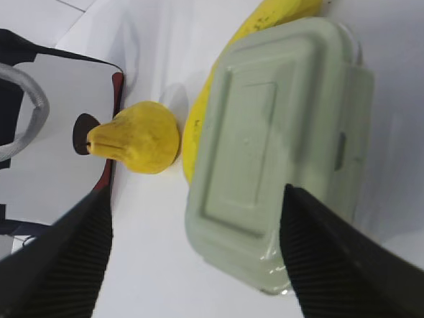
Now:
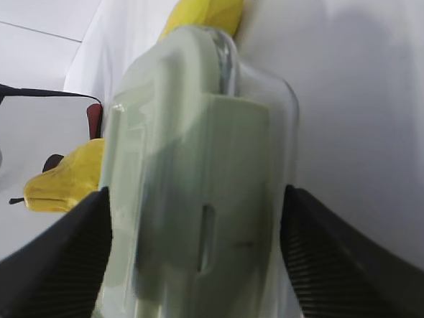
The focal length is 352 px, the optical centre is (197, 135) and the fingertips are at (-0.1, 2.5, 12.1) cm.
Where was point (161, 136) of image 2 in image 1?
[303, 89]
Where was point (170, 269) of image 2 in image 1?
[311, 172]
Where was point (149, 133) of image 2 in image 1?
[283, 87]
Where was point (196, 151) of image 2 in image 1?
[336, 99]
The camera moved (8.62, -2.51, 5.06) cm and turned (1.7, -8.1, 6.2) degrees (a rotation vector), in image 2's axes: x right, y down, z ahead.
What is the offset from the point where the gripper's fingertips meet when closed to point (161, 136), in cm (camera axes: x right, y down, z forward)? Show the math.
Match in image 1: (303, 89)
Lens distortion: small
With the camera's turn undone = (303, 89) rotated by (-1.7, 8.1, -6.2) degrees = (354, 83)
Shift in x = 354 - 161 = 193 px
Pixels from centre = 354 - 197 = 157 px
Depth = (focal length * move right - pixels from centre * move ahead) / shift = (352 * 8.62 - 157 * 5.06) / 193 = (3034.24 - 794.42) / 193 = 2239.82 / 193 = 11.6 cm
Right of the camera = (x - centre x) * depth / focal length = (161 - 197) * 11.6 / 352 = -1.2 cm
Down from the camera = (y - centre y) * depth / focal length = (136 - 135) * 11.6 / 352 = 0.0 cm
From the fingertips = (right, down, depth) - fingertips = (-1.2, 0.0, 11.6) - (-0.1, 2.5, 12.1) = (-1.1, -2.5, -0.5) cm
Would closing now pinch that exact spot? no
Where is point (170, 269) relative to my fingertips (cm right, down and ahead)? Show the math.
Match in image 1: (311, 172)
Lens distortion: small
With the camera's turn undone = (311, 172) rotated by (-1.7, 8.1, -6.2) degrees = (374, 169)
Shift in x = 374 - 170 = 204 px
Pixels from centre = 374 - 197 = 177 px
Depth = (focal length * move right - pixels from centre * move ahead) / shift = (352 * 8.62 - 177 * 5.06) / 204 = (3034.24 - 895.62) / 204 = 2138.62 / 204 = 10.5 cm
Right of the camera = (x - centre x) * depth / focal length = (170 - 197) * 10.5 / 352 = -0.8 cm
Down from the camera = (y - centre y) * depth / focal length = (269 - 135) * 10.5 / 352 = 4.0 cm
From the fingertips = (right, down, depth) - fingertips = (-0.8, 4.0, 10.5) - (-0.1, 2.5, 12.1) = (-0.7, 1.5, -1.6) cm
Would closing now pinch that exact spot? yes
